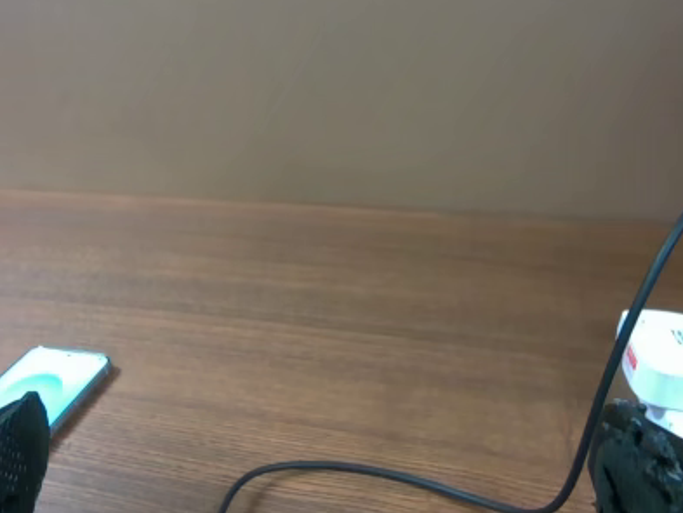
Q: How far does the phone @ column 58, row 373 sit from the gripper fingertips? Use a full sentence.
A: The phone @ column 58, row 373 lies roughly 0.352m from the fingertips.
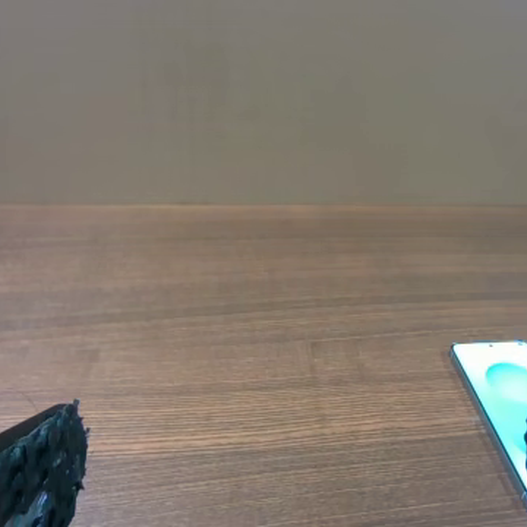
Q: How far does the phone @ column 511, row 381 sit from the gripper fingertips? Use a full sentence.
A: The phone @ column 511, row 381 lies roughly 0.306m from the fingertips.
